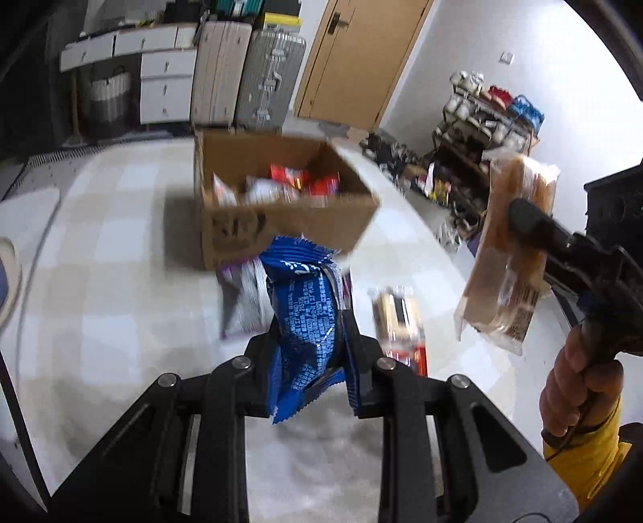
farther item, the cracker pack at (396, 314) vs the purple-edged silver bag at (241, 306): The cracker pack
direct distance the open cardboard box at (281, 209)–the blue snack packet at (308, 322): 17.5 centimetres
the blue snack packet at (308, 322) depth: 10.1 centimetres
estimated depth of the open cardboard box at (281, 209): 25.5 centimetres
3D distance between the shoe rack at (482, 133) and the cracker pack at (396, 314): 190.0 centimetres
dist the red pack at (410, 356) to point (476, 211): 170.5 centimetres
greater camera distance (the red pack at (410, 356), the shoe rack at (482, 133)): The shoe rack
